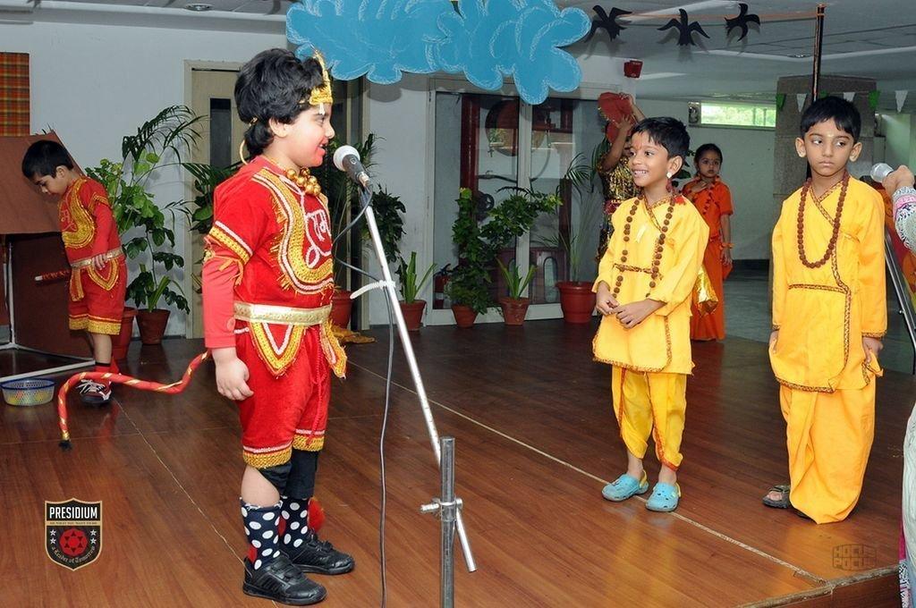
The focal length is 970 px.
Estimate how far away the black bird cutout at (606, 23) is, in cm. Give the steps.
Edges: (592, 12), (632, 12)
Actual size ~ 21.5 cm
Size in the image = 632 - 592 = 40 px
Distance from the camera = focal length * actual size / size in the image = 970 * 21.5 / 40 = 521.4 cm
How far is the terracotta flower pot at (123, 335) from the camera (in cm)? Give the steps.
Edges: (130, 307), (116, 361)
Actual size ~ 35.3 cm
Size in the image = sqrt((130 - 116)**2 + (361 - 307)**2) = 56 px
Distance from the camera = focal length * actual size / size in the image = 970 * 35.3 / 56 = 611.4 cm
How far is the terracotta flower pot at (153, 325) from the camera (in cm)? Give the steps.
Edges: (153, 309), (153, 345)
Actual size ~ 24.6 cm
Size in the image = 345 - 309 = 36 px
Distance from the camera = focal length * actual size / size in the image = 970 * 24.6 / 36 = 662.8 cm
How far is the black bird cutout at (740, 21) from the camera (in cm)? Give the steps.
Edges: (728, 38), (754, 13)
Actual size ~ 20.6 cm
Size in the image = sqrt((754 - 728)**2 + (38 - 13)**2) = 36 px
Distance from the camera = focal length * actual size / size in the image = 970 * 20.6 / 36 = 555.1 cm
